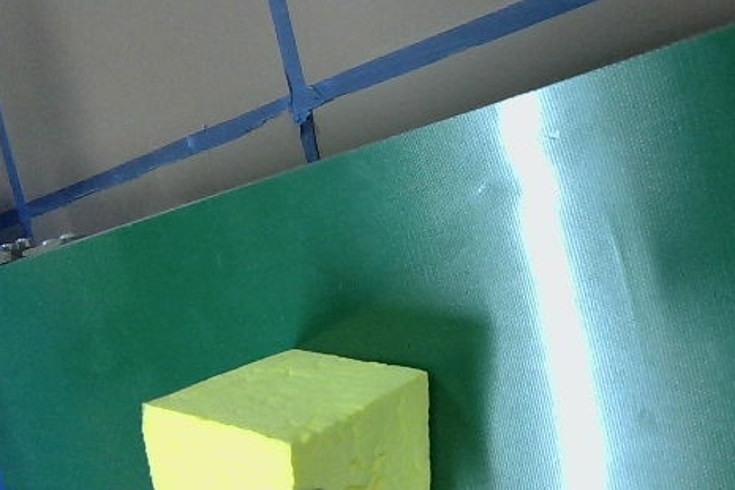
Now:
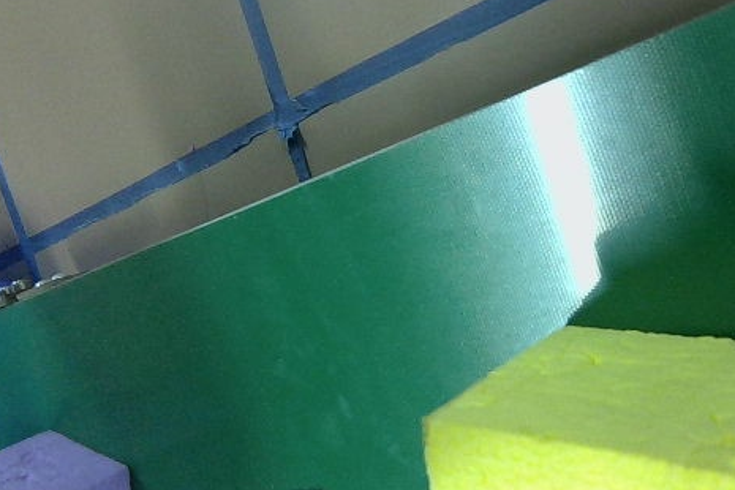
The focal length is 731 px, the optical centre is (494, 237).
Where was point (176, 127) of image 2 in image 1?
[190, 105]
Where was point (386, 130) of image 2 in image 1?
[396, 122]
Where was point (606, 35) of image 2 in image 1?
[609, 50]
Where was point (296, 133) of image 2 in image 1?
[309, 119]
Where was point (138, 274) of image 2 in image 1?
[154, 235]
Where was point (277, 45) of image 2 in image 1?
[299, 35]
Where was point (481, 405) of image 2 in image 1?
moved
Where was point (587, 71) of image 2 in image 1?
[600, 73]
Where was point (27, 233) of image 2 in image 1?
[26, 198]
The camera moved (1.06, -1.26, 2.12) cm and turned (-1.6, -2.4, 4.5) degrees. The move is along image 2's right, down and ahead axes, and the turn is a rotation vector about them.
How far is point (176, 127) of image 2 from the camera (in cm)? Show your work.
Same point in image 1: (190, 105)
Lens distortion: small
Without the rotation = (190, 105) rotated by (1.6, 2.4, -4.5) degrees = (214, 109)
Disparity in x = 214 - 176 = 38 px
Pixels from centre = 214 - 494 = -280 px
Depth = (focal length * move right - pixels from centre * move ahead) / disparity = (731 * 1.06 - (-280) * 2.12) / 38 = (774.86 - (-593.6)) / 38 = 1368.46 / 38 = 36.0 cm
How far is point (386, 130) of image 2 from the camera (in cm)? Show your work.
Same point in image 1: (396, 122)
Lens distortion: small
Without the rotation = (396, 122) rotated by (1.6, 2.4, -4.5) degrees = (417, 108)
Disparity in x = 417 - 386 = 31 px
Pixels from centre = 417 - 494 = -77 px
Depth = (focal length * move right - pixels from centre * move ahead) / disparity = (731 * 1.06 - (-77) * 2.12) / 31 = (774.86 - (-163.24)) / 31 = 938.1 / 31 = 30.3 cm
